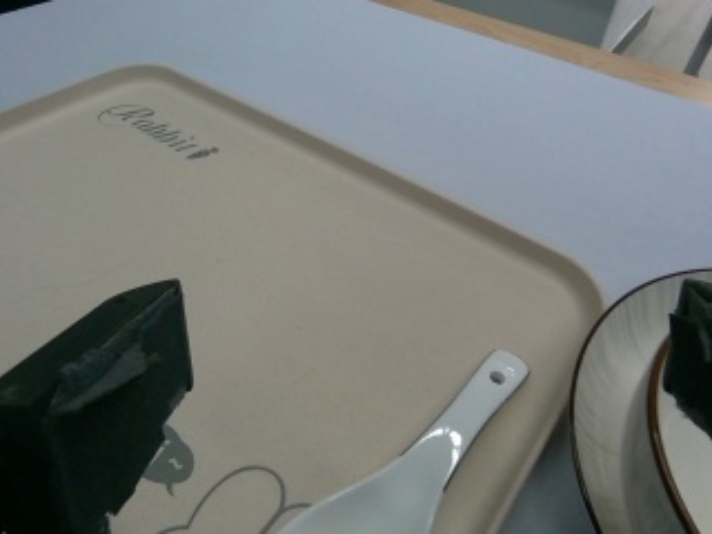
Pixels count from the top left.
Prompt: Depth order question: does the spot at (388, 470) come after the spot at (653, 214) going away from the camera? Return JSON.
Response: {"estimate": false}

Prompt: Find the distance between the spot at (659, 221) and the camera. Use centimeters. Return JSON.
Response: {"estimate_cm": 27.0}

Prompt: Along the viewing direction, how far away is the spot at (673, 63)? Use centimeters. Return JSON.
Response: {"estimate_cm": 159.6}

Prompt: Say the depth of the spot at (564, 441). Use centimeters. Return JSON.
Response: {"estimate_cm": 18.4}

